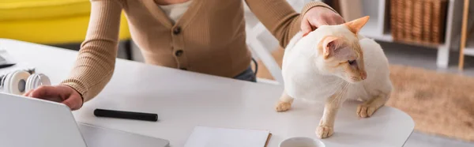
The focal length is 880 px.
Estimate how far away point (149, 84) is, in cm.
221.2
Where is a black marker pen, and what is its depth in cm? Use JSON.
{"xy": [126, 114], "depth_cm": 201.6}
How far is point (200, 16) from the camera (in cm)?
237.7
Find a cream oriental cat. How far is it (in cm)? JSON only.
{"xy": [336, 71], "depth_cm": 175.0}
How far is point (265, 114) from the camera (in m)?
2.006
